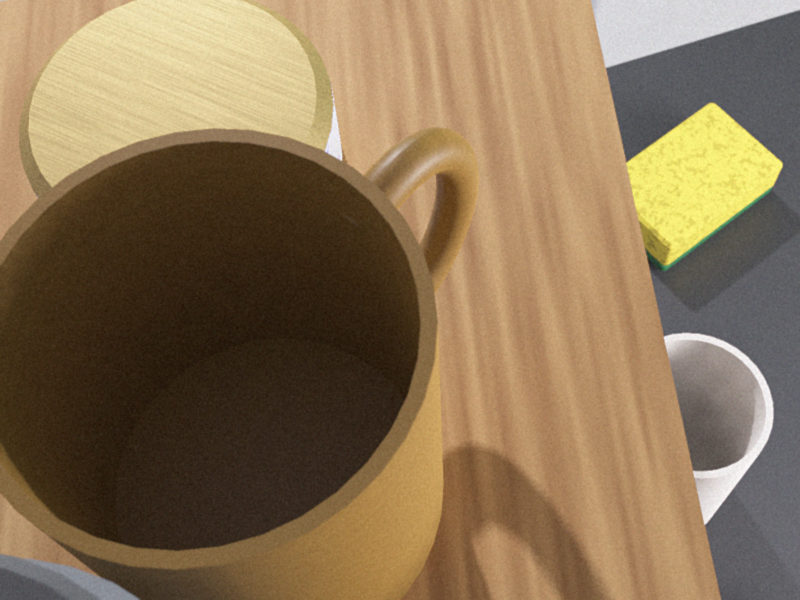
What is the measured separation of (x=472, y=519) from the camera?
0.917 ft

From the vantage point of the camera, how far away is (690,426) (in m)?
0.594

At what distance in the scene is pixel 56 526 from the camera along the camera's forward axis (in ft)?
0.604

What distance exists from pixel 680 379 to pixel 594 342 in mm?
268

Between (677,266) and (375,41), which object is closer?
(375,41)

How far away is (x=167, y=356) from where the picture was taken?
11.21 inches

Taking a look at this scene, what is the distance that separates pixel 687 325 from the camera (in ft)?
2.093

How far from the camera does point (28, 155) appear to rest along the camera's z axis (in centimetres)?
29.4

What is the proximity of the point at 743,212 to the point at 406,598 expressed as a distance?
46.4 centimetres

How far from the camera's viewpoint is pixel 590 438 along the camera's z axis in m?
0.287

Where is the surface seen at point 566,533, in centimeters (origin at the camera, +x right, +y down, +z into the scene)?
(4.1, 5.8, 27.7)

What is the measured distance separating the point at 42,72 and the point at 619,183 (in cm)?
16.4

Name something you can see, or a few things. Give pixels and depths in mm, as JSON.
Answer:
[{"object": "mug", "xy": [233, 364], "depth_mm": 297}]

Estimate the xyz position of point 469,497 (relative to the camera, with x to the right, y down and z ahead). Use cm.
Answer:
(1.8, 5.0, 28.2)

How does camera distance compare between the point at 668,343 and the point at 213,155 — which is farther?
the point at 668,343

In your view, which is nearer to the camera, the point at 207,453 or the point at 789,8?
the point at 207,453

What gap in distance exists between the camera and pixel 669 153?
25.79 inches

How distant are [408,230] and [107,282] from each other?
7.5cm
